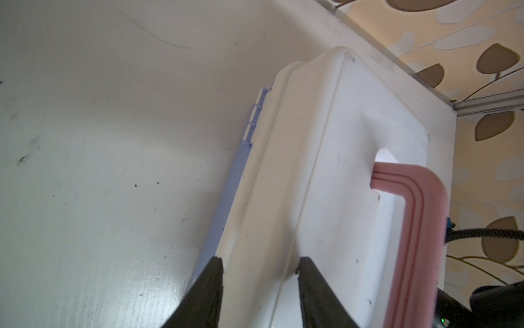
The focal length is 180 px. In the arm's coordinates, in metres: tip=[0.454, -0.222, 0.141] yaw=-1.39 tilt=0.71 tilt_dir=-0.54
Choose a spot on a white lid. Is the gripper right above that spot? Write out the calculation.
White lid: pixel (340, 141)
Spot straight below the gripper: (205, 218)
Offset right in the image ≈ 0.050 m
Offset up in the image ≈ 0.063 m
Image right, in the arm's axes = (cos(yaw), sin(yaw)) = (cos(-1.39), sin(-1.39)) = (0.180, -0.984)
Image up, in the arm's axes = (-sin(yaw), cos(yaw)) = (0.984, 0.180)
Move = offset right · image right + offset up · image up = 0.050 · (0.180, -0.984) + 0.063 · (0.984, 0.180) = (0.071, -0.038) m
Target = tip + move = (0.454, -0.222) + (0.071, -0.038) = (0.525, -0.260) m
Length of the move = √(0.071² + (-0.038)²) = 0.081 m
Lined up (within 0.02 m)? 0.081 ≥ 0.02, so no
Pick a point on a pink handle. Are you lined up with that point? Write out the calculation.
Pink handle: pixel (411, 212)
Spot straight below the gripper: (205, 218)
Offset right in the image ≈ 0.073 m
Offset up in the image ≈ 0.025 m
Image right, in the arm's axes = (cos(yaw), sin(yaw)) = (cos(-1.39), sin(-1.39)) = (0.180, -0.984)
Image up, in the arm's axes = (-sin(yaw), cos(yaw)) = (0.984, 0.180)
Move = offset right · image right + offset up · image up = 0.073 · (0.180, -0.984) + 0.025 · (0.984, 0.180) = (0.038, -0.067) m
Target = tip + move = (0.454, -0.222) + (0.038, -0.067) = (0.492, -0.289) m
Length of the move = √(0.038² + (-0.067)²) = 0.077 m
Lined up (within 0.02 m)? 0.077 ≥ 0.02, so no
